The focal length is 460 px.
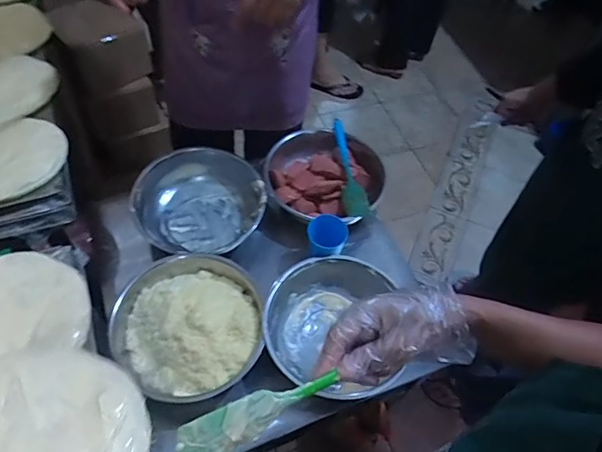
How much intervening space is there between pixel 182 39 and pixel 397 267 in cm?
68.4

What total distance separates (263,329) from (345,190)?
36.3cm

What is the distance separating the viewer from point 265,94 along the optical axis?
1.124 metres

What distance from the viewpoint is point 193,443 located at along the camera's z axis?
33.4 centimetres

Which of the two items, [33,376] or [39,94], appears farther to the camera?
[39,94]

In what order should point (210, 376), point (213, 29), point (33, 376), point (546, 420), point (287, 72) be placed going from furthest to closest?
point (287, 72)
point (213, 29)
point (210, 376)
point (33, 376)
point (546, 420)

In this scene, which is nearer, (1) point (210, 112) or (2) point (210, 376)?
(2) point (210, 376)

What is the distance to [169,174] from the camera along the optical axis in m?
1.018

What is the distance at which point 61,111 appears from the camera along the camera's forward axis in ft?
4.767

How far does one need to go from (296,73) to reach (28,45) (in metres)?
0.648

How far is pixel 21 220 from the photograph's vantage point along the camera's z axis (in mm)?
806

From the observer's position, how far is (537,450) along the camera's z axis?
0.275 metres

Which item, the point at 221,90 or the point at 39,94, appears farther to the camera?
the point at 221,90

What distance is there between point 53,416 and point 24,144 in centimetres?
60.5

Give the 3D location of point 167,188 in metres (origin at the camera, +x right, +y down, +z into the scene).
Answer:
(-0.293, -0.082, 1.017)

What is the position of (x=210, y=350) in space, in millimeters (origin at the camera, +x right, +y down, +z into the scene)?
(-152, 210, 783)

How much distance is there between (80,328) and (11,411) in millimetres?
240

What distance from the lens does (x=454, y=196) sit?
193.1 centimetres

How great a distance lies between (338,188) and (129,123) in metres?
1.047

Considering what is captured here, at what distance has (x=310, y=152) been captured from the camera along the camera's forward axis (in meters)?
1.126

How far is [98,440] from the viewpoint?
35.6 centimetres

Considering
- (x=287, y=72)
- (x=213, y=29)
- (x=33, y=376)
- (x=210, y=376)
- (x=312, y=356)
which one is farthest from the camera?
(x=287, y=72)

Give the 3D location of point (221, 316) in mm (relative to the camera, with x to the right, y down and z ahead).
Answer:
(-138, 158, 806)
